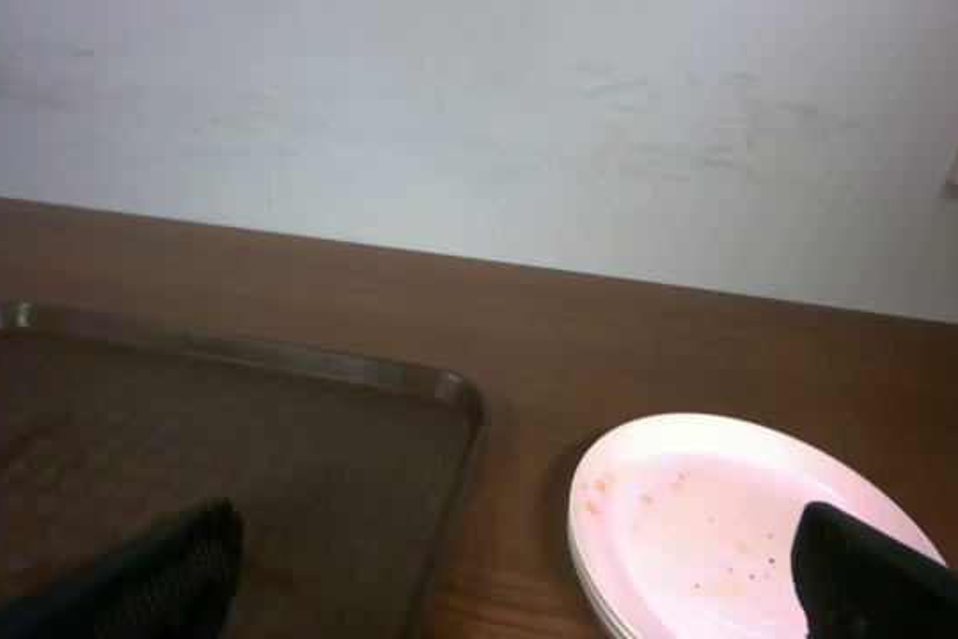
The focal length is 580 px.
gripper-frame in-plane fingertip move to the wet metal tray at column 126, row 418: Left by 24.8 cm and down by 13.8 cm.
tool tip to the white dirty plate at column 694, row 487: 27.7 cm.
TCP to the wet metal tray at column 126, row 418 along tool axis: 23.0 cm.
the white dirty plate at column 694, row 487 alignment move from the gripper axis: Right by 10.6 cm and down by 16.3 cm.
